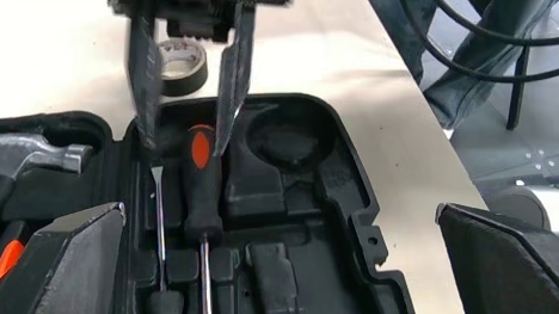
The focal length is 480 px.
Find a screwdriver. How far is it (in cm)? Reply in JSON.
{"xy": [203, 227], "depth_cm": 25.1}
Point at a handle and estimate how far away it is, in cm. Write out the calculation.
Pixel: (201, 165)
Edge pixels: (184, 183), (220, 183)
Span in pixels = 220 - 184 = 36 px
Physical span ≈ 2.1 cm
Depth = focal length · physical span / span in pixels = 480 · 2.1 / 36 = 28.0 cm
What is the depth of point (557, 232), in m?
0.369
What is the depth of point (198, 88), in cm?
36.2
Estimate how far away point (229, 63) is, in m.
0.252
